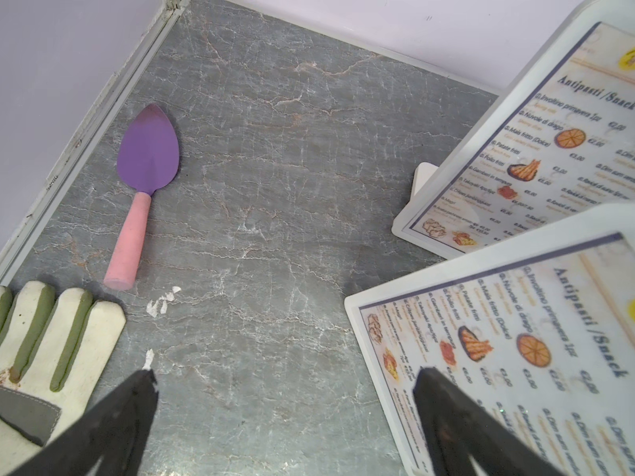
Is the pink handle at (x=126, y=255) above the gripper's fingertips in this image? yes
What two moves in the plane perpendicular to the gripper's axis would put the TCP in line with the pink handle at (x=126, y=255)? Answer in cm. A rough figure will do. left by 15 cm, down by 5 cm
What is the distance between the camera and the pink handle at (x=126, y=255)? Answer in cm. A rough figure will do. about 26 cm
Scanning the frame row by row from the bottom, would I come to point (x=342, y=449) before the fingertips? yes
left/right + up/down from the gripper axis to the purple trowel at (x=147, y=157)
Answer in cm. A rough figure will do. left by 16 cm, up by 2 cm
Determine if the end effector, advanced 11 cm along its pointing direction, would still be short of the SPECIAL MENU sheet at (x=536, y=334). no
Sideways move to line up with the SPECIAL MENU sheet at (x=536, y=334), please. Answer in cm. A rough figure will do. right by 14 cm
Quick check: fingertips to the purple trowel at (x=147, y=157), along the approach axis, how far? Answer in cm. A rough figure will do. about 26 cm
